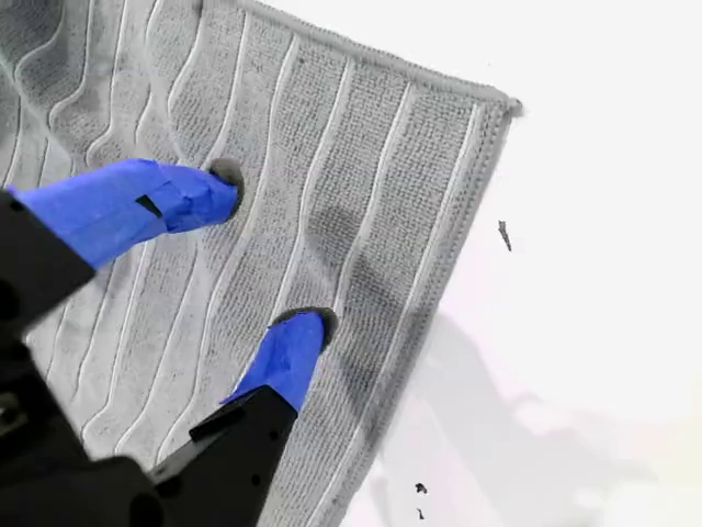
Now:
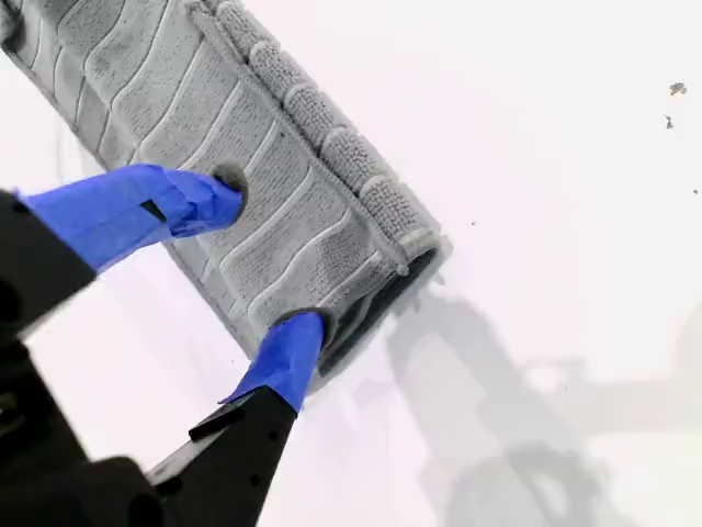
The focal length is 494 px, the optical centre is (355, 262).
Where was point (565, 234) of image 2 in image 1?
out of view
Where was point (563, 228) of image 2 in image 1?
out of view
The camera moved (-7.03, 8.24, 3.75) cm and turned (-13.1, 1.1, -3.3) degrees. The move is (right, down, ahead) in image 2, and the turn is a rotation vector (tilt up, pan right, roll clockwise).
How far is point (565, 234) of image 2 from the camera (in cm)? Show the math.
In image 1: out of view, so can't triangulate
Depth by eye ≈ 15.2 cm
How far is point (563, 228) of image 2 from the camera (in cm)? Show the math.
In image 1: out of view, so can't triangulate
Depth by eye ≈ 15.2 cm
